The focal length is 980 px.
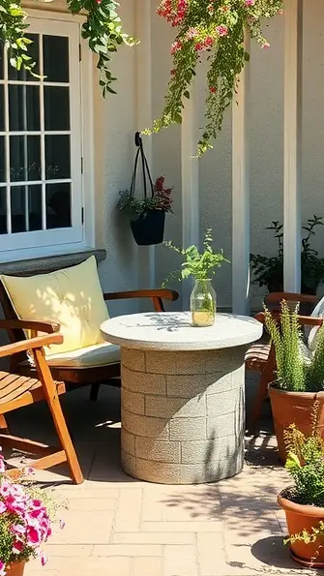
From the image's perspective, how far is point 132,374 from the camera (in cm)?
490

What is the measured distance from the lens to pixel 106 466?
17.1ft

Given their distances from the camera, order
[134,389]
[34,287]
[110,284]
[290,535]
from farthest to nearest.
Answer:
[110,284]
[34,287]
[134,389]
[290,535]

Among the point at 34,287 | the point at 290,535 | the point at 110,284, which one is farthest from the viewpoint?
the point at 110,284

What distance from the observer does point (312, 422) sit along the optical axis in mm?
4916

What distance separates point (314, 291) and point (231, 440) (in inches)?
130

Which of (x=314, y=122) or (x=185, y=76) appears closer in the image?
(x=185, y=76)

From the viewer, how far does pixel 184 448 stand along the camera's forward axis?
483 cm

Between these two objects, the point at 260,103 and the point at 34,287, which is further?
the point at 260,103

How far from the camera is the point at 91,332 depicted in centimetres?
595

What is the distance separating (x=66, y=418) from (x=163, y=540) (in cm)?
205

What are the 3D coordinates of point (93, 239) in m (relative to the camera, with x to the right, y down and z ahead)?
(-0.49, -0.35, 7.03)

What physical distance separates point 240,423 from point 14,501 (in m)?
1.85

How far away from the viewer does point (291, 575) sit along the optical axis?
3.87m

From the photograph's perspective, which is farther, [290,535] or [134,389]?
[134,389]

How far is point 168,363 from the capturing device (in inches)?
188

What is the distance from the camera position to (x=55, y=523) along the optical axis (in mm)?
3789

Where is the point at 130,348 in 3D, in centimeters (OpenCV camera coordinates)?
(-16, 30, 492)

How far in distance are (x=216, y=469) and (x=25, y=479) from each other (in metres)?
0.97

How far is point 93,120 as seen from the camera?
6945 mm

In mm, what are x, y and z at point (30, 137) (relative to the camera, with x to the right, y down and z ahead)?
(-888, -1012, 6571)

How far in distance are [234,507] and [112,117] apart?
3.40m

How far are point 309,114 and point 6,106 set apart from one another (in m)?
3.34
